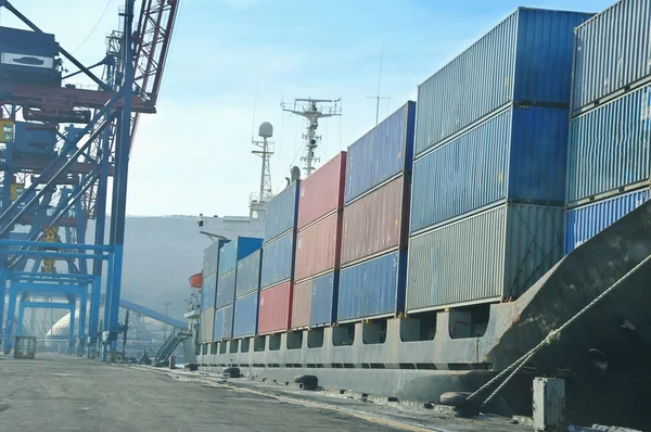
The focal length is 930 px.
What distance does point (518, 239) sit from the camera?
58.4ft

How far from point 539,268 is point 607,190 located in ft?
8.26

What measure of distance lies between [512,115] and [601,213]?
10.3 feet

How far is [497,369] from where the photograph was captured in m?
17.6

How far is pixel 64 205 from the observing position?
7306 centimetres

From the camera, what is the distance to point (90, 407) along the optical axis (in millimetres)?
15023

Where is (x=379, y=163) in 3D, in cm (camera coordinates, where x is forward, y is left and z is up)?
(2647, -153, 150)

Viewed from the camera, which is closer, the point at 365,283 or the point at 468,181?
the point at 468,181

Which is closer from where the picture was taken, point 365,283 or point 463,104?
point 463,104

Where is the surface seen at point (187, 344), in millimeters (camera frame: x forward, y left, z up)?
(72125, 10731, -9973)

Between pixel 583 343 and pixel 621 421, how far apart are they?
1.42 m

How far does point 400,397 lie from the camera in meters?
22.8

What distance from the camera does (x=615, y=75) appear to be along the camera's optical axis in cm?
1602

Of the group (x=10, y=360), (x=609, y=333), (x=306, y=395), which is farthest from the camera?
(x=10, y=360)

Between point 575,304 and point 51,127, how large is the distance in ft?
185

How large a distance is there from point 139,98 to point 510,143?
45186 mm

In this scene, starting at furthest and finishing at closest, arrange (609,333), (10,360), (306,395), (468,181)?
(10,360)
(306,395)
(468,181)
(609,333)

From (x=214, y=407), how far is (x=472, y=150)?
788 centimetres

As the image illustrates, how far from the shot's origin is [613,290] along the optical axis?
1440 centimetres

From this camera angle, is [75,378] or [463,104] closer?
[463,104]

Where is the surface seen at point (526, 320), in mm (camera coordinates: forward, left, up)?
(16422, -3555, -1849)

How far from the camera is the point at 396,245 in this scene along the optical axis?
24.0 meters

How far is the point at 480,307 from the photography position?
2002cm
